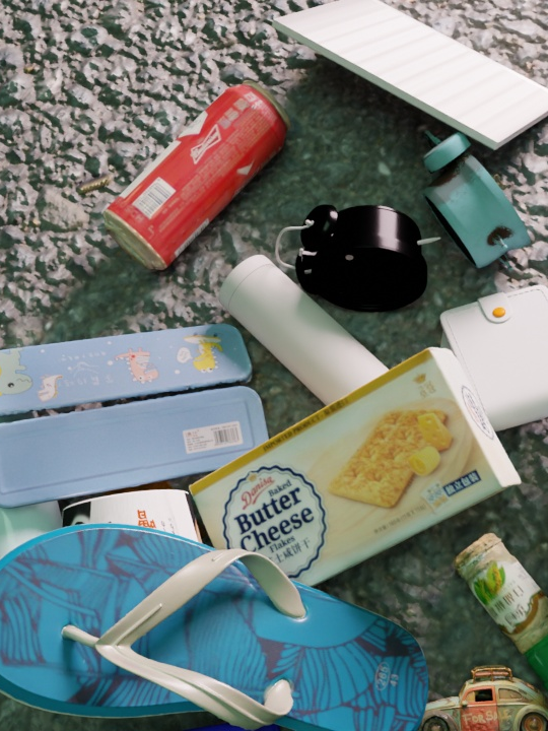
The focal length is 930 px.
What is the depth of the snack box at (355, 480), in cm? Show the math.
Opposite edges: (213, 545), (482, 405)
True size ≈ 20.9 cm
Apparent size = sqrt((482 - 213)^2 + (545 - 405)^2) = 303 px
Depth = focal length * true size / apparent size = 930 * 20.9 / 303 = 64.1 cm
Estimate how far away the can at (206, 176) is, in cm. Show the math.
Opposite edges: (123, 249), (274, 99)
True size ≈ 17.5 cm
Apparent size = sqrt((274 - 123)^2 + (249 - 99)^2) = 213 px
Depth = focal length * true size / apparent size = 930 * 17.5 / 213 = 76.4 cm
